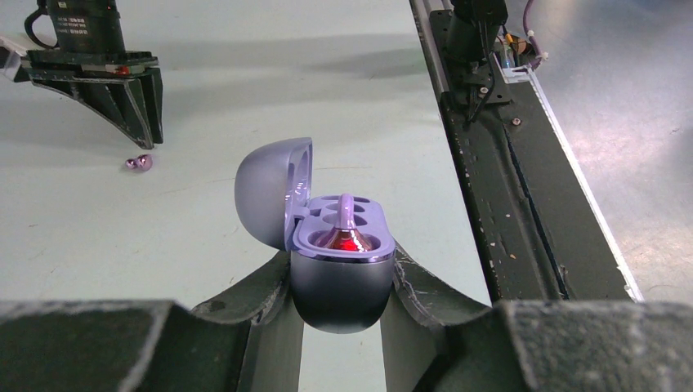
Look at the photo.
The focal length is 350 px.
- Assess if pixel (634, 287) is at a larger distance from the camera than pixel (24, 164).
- no
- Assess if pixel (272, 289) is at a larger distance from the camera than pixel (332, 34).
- no
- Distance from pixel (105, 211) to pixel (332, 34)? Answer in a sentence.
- Between pixel (332, 34) and pixel (105, 211), the distance is 386 millimetres.
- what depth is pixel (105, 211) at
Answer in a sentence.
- Seen from the camera, pixel (105, 211) lies at a depth of 383 millimetres.
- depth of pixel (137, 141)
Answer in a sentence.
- The distance from the camera to pixel (137, 141) comes out to 397 millimetres.
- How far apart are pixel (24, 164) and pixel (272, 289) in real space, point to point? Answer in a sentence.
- Pixel (24, 164) and pixel (272, 289) sit about 506 millimetres from each other.
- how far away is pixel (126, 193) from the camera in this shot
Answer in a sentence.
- Measured from the camera, pixel (126, 193) is 395 millimetres away.
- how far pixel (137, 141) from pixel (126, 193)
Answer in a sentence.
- In the real scene, pixel (137, 141) and pixel (126, 193) are separated by 60 millimetres, point to point.
